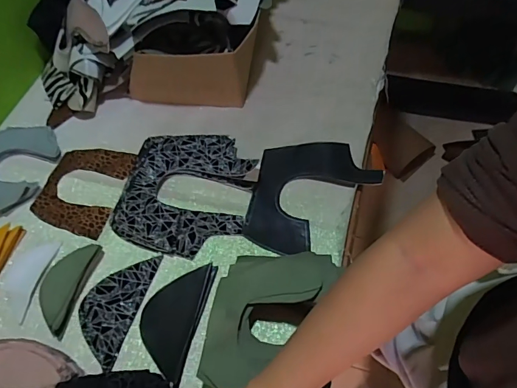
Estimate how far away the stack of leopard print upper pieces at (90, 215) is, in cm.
62.3
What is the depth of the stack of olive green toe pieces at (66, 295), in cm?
53.0
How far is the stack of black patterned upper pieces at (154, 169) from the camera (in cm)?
59.4
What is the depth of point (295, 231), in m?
0.568
